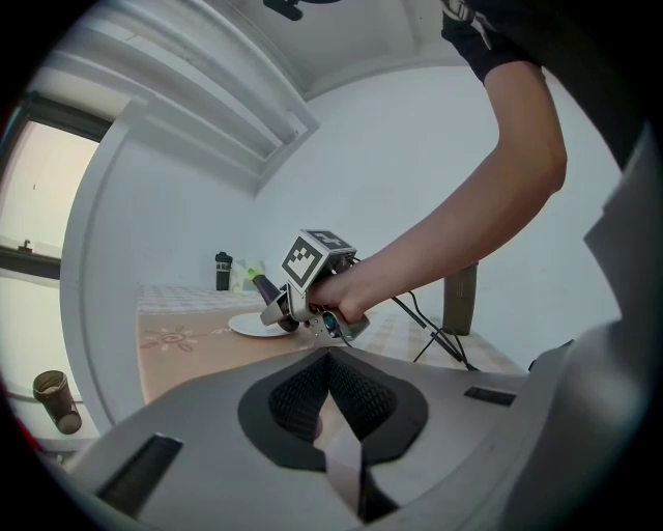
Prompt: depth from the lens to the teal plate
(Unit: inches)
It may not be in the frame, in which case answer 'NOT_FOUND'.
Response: NOT_FOUND

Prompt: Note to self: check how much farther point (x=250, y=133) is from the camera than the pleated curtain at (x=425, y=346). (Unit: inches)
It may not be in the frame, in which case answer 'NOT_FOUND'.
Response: NOT_FOUND

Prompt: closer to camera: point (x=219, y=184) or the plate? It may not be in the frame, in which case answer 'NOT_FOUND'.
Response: Pretty sure it's the plate.

